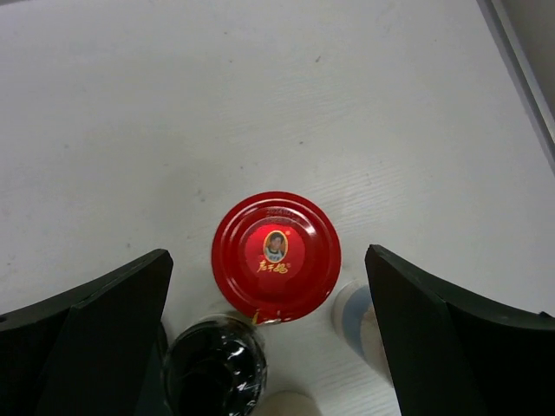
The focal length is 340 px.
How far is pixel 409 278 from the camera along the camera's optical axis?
0.10m

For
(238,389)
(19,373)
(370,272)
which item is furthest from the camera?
(238,389)

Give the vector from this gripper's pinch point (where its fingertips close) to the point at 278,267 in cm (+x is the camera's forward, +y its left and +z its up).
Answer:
(2.1, -0.5, -0.9)

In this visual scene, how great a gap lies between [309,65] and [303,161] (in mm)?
102

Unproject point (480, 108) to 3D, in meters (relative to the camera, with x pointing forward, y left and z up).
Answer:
(0.342, -0.205, 0.104)

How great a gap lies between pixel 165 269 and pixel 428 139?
0.946 feet

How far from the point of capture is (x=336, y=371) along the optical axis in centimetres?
29.1

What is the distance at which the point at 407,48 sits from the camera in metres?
0.35

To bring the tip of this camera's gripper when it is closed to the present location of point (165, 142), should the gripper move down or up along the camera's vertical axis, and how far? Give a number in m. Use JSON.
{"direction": "up", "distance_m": 0.083}

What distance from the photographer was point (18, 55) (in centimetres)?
32.7

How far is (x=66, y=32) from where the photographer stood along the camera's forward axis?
1.096 ft

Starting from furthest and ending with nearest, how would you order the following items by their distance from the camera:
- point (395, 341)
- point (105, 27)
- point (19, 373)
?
point (105, 27)
point (395, 341)
point (19, 373)

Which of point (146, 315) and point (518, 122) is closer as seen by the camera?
point (146, 315)

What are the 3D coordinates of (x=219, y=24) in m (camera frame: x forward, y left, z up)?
(0.344, 0.060, 0.189)

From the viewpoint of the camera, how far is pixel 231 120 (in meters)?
0.33

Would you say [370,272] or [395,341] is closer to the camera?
[395,341]

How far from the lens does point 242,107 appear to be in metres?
0.33

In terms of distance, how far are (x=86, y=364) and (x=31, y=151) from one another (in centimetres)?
30.5

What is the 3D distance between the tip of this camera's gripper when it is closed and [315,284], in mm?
35

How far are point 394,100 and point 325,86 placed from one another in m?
0.07

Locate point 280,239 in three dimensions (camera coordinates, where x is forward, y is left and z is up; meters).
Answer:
(0.172, -0.001, -0.014)

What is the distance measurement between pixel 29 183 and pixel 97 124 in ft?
0.26

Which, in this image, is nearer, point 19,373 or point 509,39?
point 19,373

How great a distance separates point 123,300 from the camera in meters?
0.10

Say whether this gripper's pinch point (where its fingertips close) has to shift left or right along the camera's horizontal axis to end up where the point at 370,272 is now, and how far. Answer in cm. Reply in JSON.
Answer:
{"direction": "right", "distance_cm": 4.3}

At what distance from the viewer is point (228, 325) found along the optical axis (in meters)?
0.19

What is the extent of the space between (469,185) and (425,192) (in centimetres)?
4.6
